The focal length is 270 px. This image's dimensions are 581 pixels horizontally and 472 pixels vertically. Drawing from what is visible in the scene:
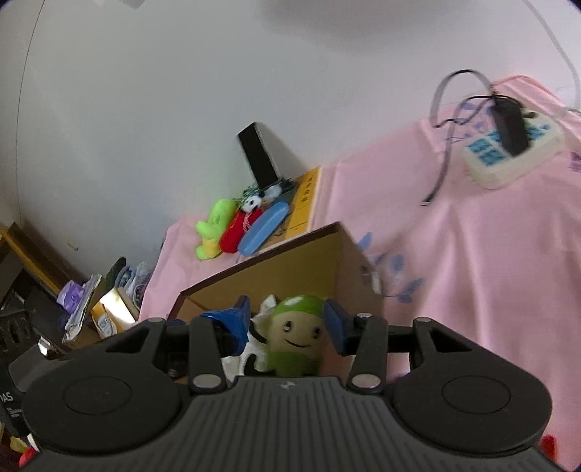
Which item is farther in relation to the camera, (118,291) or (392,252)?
(118,291)

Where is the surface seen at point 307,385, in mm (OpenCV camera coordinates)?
(4, 35, 56)

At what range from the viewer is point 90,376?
0.155ft

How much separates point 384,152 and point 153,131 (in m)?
0.660

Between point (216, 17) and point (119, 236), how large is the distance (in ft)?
3.584

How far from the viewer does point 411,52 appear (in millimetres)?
434

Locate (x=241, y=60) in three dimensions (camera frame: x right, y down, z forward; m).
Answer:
(-0.112, -0.410, 0.527)

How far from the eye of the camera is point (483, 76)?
16.08 inches

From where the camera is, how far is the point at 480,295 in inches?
8.73

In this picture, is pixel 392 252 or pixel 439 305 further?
pixel 392 252

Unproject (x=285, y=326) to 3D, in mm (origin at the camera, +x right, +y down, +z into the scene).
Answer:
(-4, 99, 288)

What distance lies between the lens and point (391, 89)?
506 millimetres

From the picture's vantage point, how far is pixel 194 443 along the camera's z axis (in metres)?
0.037

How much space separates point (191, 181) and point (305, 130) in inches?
16.12

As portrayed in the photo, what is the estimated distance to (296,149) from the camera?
672 millimetres

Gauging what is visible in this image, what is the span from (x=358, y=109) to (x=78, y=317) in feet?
4.415

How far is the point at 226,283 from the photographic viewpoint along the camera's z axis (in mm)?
404

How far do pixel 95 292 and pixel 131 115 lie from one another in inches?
32.40

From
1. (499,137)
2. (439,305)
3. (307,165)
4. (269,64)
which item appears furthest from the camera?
(307,165)

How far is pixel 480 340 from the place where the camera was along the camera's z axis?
0.632ft

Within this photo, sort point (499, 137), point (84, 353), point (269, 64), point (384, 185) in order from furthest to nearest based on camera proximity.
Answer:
point (269, 64), point (384, 185), point (499, 137), point (84, 353)

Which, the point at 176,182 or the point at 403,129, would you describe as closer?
the point at 403,129

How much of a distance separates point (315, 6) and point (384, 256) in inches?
20.26
